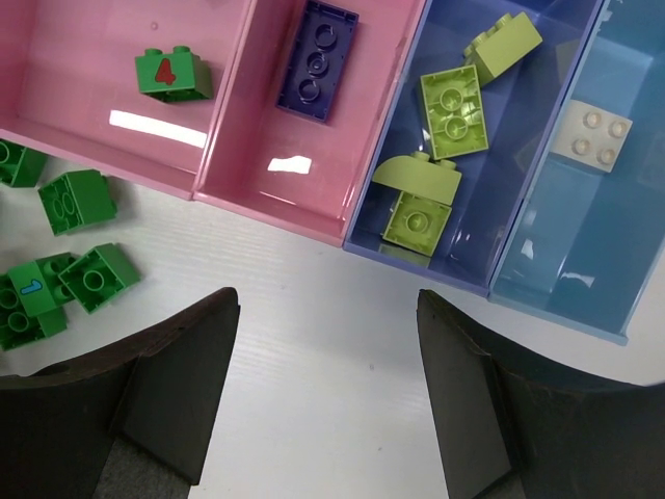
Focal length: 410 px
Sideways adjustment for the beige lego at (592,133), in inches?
Seen from the wrist camera, the beige lego at (592,133) is offset from the fingertips by 5.9 inches right.

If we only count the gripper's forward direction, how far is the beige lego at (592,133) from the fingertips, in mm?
The axial distance from the jaws to the beige lego at (592,133) is 120 millimeters.

